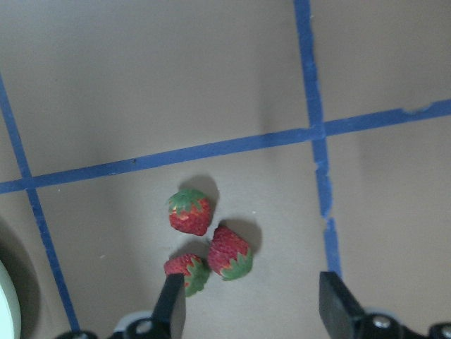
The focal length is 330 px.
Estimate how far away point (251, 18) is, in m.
0.21
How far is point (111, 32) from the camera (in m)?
0.23
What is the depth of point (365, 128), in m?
0.22
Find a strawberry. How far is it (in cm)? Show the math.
Pixel: (229, 259)
Endpoints: (212, 240), (247, 272)
Apparent size = √((247 - 212)² + (272 - 240)²) = 47 px
Actual size ≈ 3.4 cm
Distance = focal length × actual size / apparent size = 330 × 3.4 / 47 = 23.9 cm
